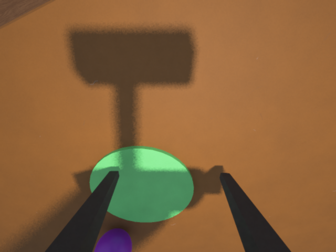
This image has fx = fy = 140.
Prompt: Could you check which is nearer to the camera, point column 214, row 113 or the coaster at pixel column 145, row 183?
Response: Point column 214, row 113

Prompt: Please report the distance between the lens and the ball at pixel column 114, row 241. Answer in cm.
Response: 15.1 cm

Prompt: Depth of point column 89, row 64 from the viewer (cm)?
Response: 9.6 cm

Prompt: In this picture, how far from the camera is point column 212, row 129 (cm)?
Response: 11.7 cm

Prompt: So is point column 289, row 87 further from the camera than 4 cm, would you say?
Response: Yes

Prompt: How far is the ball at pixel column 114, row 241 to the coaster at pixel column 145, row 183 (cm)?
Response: 7.6 cm

